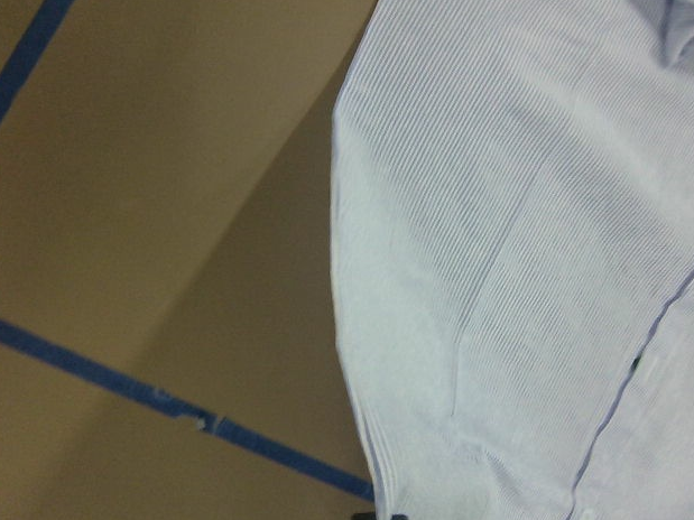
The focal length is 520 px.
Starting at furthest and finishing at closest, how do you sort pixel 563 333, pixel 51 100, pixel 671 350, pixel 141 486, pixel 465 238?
pixel 671 350, pixel 563 333, pixel 465 238, pixel 141 486, pixel 51 100

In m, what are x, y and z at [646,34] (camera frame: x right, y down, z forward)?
(0.180, -0.136, 0.315)

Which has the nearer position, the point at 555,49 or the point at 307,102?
the point at 307,102

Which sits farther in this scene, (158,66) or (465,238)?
(465,238)

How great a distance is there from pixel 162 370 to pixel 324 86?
16.6cm

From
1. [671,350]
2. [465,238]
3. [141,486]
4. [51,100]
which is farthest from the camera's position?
[671,350]

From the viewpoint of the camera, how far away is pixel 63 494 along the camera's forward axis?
24.8 cm

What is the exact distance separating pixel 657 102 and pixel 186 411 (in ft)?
1.08

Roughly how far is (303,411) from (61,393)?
0.12 metres

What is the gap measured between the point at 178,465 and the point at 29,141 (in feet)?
0.56

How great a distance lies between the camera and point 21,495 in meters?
0.24

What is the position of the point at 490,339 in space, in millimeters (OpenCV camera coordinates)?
(83, 46, 304)

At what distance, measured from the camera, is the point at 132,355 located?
10.03 inches

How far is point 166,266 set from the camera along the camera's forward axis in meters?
0.26

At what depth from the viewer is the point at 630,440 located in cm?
34.1

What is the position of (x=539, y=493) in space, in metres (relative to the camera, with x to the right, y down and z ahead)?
(0.118, 0.143, 0.318)

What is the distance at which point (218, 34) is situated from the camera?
25.1 cm

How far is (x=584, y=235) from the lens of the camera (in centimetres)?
31.8

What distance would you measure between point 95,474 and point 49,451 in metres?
0.02

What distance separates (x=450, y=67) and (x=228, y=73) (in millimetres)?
118

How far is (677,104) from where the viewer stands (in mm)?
329

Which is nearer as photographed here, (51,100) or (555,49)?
(51,100)

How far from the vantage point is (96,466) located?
252 millimetres
